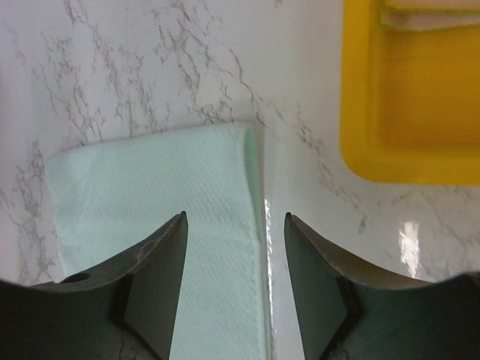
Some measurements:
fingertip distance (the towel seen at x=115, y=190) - 0.19 meters
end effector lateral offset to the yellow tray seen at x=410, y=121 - right: 0.11 meters
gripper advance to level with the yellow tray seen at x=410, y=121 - 0.06 meters
